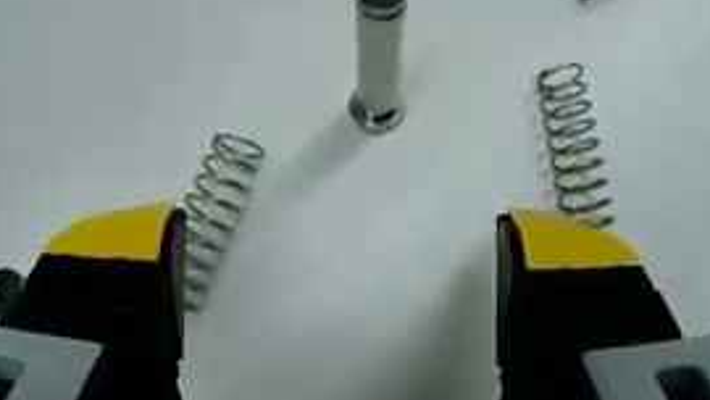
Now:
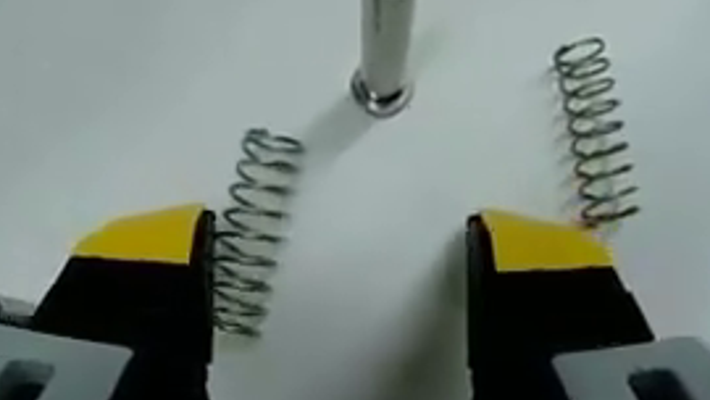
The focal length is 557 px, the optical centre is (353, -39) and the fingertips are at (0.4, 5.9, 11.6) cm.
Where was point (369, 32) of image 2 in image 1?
[363, 57]
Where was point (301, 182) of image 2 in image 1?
[301, 192]
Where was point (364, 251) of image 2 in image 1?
[360, 257]
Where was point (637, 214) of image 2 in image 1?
[613, 224]
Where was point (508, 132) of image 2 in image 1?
[496, 149]
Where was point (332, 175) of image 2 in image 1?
[331, 186]
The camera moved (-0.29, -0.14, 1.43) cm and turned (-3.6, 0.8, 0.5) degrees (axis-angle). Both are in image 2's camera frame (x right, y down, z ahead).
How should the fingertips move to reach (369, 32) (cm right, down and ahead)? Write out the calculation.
In image 1: (363, 57)
Lens distortion: small
Without the rotation = (363, 57) rotated by (3.6, -0.8, -0.5) degrees = (356, 21)
Parallax in x = 356 − 369 = -13 px
Pixels from centre = 356 − 353 = 3 px
Depth = (focal length × move right − pixels from centre × move ahead) ÷ parallax = (557 × (-0.29) − 3 × 1.43) ÷ (-13) = (-161.53 − 4.29) ÷ (-13) = -165.82 ÷ (-13) = 12.8 cm
Right of the camera = (x − centre x) × depth ÷ focal length = (369 − 353) × 12.8 ÷ 557 = 0.4 cm
Down from the camera = (y − centre y) × depth ÷ focal length = (32 − (-39)) × 12.8 ÷ 557 = 1.6 cm
Offset = (right, down, depth) − fingertips = (0.4, 1.6, 12.8) − (0.4, 5.9, 11.6) = (0.0, -4.3, 1.2) cm
Between the fingers? no
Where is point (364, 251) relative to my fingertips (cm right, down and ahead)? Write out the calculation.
In image 1: (360, 257)
Lens distortion: large, but it mostly cancels out here
Without the rotation = (360, 257) rotated by (3.6, -0.8, -0.5) degrees = (354, 213)
Parallax in y = 213 − 251 = -38 px
Pixels from centre = 213 − (-39) = 252 px
Depth = (focal length × move down − pixels from centre × move ahead) ÷ parallax = (557 × (-0.14) − 252 × 1.43) ÷ (-38) = (-77.98 − 360.36) ÷ (-38) = -438.34 ÷ (-38) = 11.5 cm
Right of the camera ≈ 0.2 cm
Down from the camera ≈ 6.6 cm
Offset = (right, down, depth) − fingertips = (0.2, 6.6, 11.5) − (0.4, 5.9, 11.6) = (-0.2, 0.7, -0.1) cm
Between the fingers? yes
